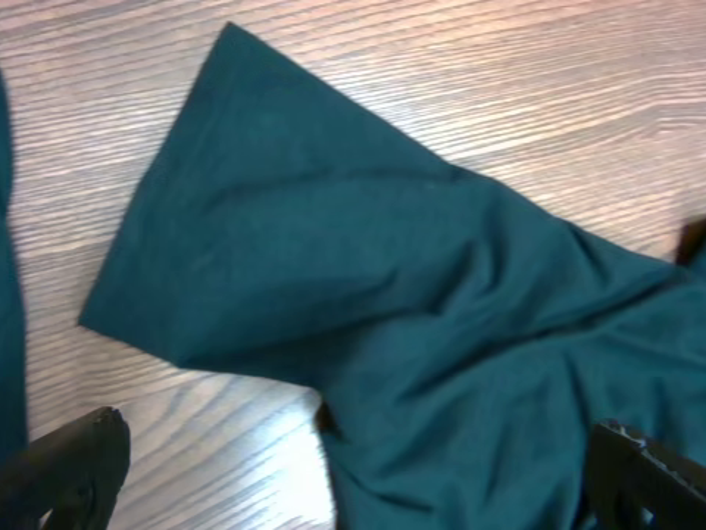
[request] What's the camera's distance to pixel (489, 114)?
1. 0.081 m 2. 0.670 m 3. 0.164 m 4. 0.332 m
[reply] 4
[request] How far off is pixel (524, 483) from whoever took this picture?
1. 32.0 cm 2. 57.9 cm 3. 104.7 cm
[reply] 1
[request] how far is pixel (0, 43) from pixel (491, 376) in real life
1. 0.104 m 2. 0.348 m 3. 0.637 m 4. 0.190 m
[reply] 2
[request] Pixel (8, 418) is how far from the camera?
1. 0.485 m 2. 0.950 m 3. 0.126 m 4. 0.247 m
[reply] 4
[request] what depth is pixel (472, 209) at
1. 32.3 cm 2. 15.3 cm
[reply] 1
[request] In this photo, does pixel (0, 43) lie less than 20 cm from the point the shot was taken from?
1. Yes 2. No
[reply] 2
